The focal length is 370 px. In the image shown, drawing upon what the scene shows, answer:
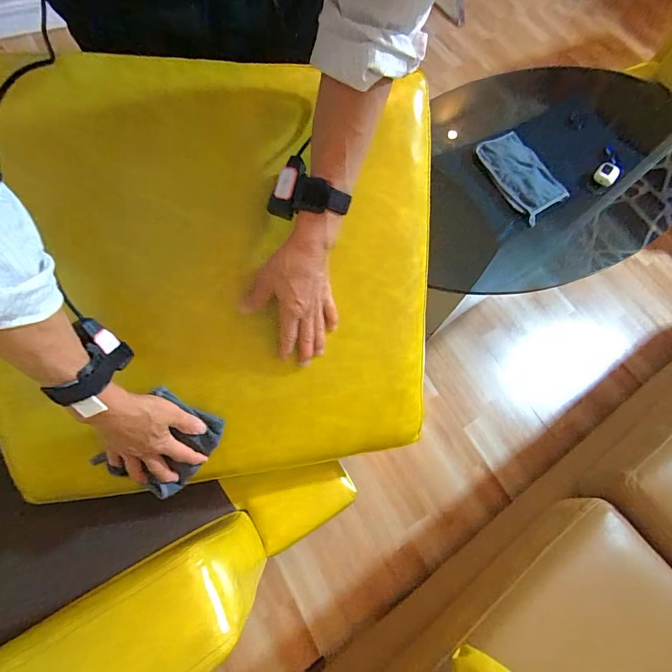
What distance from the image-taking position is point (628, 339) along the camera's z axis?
1.249 metres

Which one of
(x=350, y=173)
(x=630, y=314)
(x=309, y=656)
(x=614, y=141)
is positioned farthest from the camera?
(x=630, y=314)

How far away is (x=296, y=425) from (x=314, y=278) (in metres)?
0.239

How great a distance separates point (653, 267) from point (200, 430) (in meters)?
1.714

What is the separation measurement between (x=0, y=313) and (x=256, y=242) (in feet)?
0.906

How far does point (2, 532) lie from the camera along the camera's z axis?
23.84 inches

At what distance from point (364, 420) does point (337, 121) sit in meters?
0.416

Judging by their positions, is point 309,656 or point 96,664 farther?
point 309,656

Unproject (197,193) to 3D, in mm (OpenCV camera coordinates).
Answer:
(-176, -181, 475)

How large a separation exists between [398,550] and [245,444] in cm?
58.5

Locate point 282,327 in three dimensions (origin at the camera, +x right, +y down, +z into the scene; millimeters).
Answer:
(-72, -11, 502)

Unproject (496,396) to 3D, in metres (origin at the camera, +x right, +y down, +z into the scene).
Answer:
(0.488, 0.183, 1.134)

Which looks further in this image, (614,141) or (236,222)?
(614,141)

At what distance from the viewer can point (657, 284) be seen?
140.2 centimetres

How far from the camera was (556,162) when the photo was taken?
1137 mm

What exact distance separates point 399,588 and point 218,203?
0.908 meters

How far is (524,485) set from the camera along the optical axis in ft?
3.387

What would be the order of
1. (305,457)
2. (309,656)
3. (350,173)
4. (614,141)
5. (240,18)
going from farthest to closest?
(614,141)
(309,656)
(305,457)
(240,18)
(350,173)

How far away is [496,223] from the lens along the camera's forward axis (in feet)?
2.783

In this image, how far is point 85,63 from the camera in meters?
0.418

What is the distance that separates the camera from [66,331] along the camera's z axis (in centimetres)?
36.9

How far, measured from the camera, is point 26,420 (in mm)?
504
